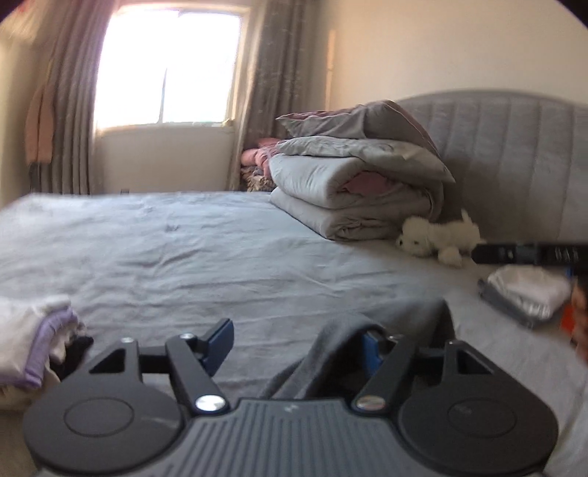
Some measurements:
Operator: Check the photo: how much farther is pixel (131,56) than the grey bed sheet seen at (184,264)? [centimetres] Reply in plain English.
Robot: Around 119.1 cm, I think.
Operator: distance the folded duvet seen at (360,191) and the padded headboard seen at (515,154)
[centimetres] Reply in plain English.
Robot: Roughly 61.0 cm.
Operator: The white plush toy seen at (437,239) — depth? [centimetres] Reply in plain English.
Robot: It's roughly 69.3 cm from the lens.
